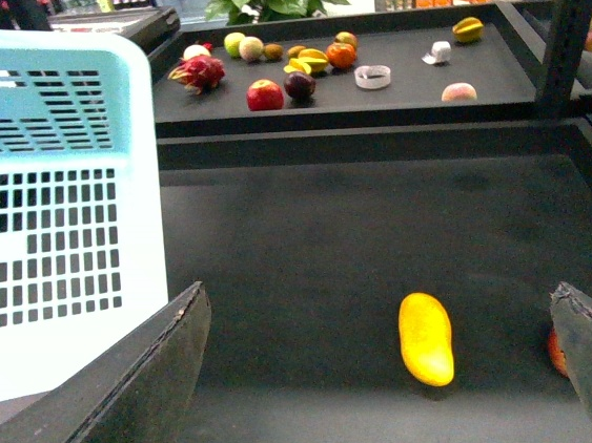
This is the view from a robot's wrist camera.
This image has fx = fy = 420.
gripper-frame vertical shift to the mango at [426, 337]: 12.7 in down
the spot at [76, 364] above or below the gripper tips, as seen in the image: below
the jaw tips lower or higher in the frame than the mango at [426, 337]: higher
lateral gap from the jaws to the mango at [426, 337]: 3.8 in right
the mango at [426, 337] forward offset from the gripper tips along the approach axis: 10.6 in
